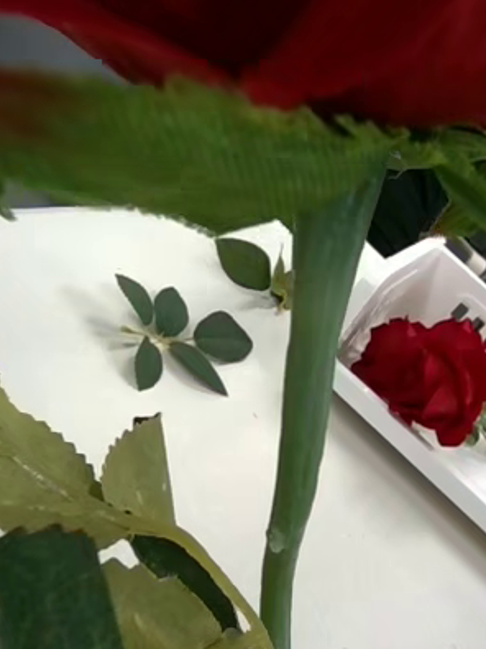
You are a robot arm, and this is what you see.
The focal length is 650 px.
Query: Which is closer to where the photo was taken from, the surface at 358,393 or the surface at 107,401?
Result: surface at 107,401
Query: Give the depth of the surface at 204,452 relative to the camera. (in mm) No need to be exact. Digits only.
Result: 448
Query: The surface at 69,408 — depth (mm)? No need to be exact. Digits only.
Result: 412
